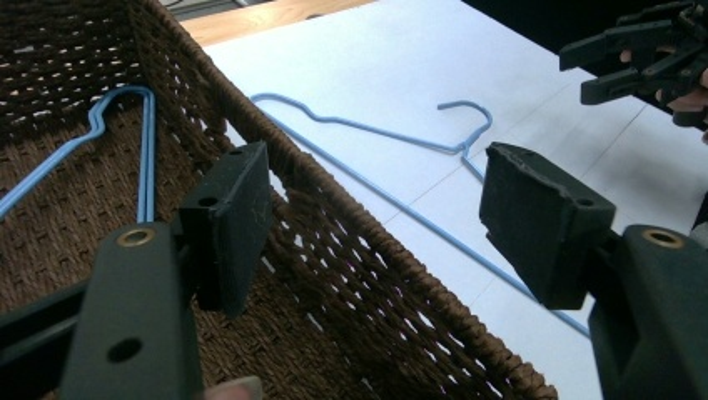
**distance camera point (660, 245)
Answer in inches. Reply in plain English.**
Seen from the camera, point (660, 245) lies at a depth of 2.7 inches.

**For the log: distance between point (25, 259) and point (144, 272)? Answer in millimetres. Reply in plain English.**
distance from point (25, 259) to point (144, 272) is roughly 241 millimetres

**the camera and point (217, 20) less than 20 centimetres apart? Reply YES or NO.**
NO

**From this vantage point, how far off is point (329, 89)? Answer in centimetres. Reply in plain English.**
The distance between the lens and point (329, 89) is 40.3 centimetres.

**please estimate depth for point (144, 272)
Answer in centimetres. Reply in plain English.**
The camera sees point (144, 272) at a depth of 6.4 centimetres.

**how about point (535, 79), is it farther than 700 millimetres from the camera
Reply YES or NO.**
NO

